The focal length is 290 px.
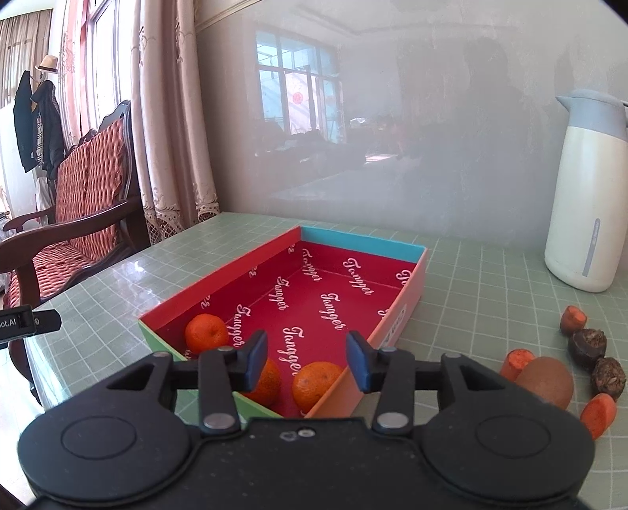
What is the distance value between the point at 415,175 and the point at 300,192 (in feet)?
0.810

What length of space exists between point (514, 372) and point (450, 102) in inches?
16.03

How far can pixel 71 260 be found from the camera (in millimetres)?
952

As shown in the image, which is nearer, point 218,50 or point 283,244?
point 283,244

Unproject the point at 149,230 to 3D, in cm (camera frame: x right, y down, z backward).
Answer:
(-43.5, -6.8, -69.2)

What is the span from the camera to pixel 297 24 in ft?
1.522

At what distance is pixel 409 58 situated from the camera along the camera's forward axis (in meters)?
0.395

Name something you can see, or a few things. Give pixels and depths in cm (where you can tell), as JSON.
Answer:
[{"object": "green-checked worktop", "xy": [472, 283], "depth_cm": 32.1}, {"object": "white thermos", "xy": [583, 204]}, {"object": "red printed box", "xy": [219, 285], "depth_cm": 27.5}, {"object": "brown kiwi", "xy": [547, 382], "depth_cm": 12.7}]

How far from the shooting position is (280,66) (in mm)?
524

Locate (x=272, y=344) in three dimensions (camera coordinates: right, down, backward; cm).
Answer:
(-3.7, 8.0, -25.5)

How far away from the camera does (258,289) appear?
0.324 metres

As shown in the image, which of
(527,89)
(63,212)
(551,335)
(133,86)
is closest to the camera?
(551,335)

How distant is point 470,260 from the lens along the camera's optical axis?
0.374 m

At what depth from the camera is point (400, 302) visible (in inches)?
8.52

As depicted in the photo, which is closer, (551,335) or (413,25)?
(551,335)

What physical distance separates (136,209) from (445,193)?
2.508ft

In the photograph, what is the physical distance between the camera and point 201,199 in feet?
2.251

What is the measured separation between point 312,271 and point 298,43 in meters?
0.463
